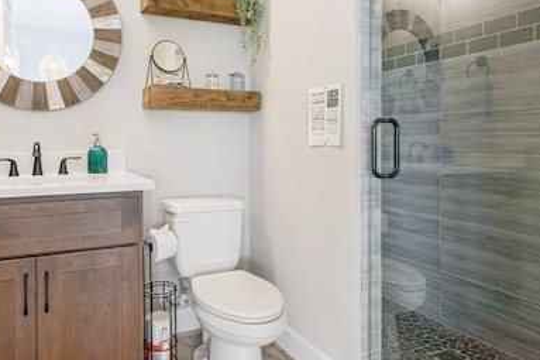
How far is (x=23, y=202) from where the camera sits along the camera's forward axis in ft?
4.43

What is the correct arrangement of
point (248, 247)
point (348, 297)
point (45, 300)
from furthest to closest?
point (248, 247)
point (348, 297)
point (45, 300)

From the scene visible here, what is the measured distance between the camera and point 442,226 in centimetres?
205

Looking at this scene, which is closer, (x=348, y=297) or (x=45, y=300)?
(x=45, y=300)

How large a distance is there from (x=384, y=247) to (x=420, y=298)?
35 centimetres

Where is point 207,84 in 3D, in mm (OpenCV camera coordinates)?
(-364, -554, 2323)

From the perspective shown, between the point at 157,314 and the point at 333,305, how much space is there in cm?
83

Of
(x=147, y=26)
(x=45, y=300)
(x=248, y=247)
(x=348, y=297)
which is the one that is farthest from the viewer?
(x=248, y=247)

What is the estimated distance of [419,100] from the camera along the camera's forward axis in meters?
1.83

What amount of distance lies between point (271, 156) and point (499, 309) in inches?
48.6

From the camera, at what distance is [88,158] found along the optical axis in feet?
6.51

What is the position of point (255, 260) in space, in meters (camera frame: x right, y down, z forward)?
(-0.10, 0.47, 2.48)

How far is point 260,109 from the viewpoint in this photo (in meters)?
2.40

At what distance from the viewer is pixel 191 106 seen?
219cm

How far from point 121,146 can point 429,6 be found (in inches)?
62.1

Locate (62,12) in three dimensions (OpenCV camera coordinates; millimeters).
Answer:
(-1052, -851, 1921)

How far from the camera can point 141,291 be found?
1589 mm

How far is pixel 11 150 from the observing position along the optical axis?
1.86 metres

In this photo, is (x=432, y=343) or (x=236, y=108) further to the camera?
(x=236, y=108)

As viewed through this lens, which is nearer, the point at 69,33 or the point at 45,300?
the point at 45,300

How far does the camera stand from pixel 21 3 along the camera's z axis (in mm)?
1834

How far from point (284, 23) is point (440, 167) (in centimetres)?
103

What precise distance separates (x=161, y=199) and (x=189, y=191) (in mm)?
181
